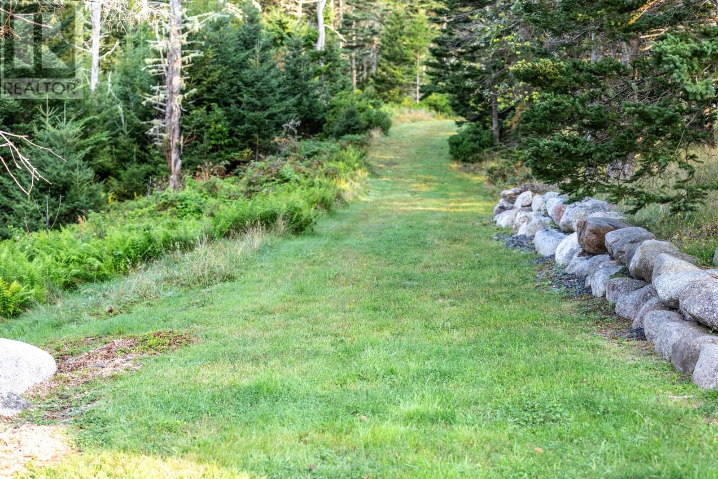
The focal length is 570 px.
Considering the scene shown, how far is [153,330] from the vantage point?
6.77 m

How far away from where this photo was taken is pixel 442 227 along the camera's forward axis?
43.6ft

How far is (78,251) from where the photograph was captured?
10555 mm

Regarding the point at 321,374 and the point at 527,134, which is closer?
the point at 321,374

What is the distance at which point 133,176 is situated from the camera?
20766mm

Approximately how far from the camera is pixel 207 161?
21.7 meters

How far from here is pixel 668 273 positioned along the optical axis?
5.56 meters

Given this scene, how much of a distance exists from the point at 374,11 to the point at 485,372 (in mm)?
47963

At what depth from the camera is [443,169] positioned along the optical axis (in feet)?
77.2

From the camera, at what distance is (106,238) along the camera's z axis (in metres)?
11.2

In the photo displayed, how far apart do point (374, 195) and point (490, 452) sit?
15.3 metres

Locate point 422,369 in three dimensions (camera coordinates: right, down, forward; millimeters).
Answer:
(557, 1145, 5066)

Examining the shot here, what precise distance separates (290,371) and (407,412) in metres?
1.33

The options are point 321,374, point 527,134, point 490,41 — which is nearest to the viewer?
point 321,374

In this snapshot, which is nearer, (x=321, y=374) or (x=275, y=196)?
(x=321, y=374)

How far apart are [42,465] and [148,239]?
7.98 m

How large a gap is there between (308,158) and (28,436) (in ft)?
60.1

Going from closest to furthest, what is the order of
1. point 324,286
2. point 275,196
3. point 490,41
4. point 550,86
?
point 550,86 → point 324,286 → point 490,41 → point 275,196

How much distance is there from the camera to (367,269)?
9523 millimetres

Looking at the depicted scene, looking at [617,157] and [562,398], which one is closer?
[562,398]

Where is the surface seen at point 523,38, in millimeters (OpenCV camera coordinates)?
(3217, -3922, 11195)

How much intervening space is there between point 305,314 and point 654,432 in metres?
4.32

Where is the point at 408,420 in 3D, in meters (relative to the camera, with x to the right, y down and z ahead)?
(0.35, 1.29, 4.07)
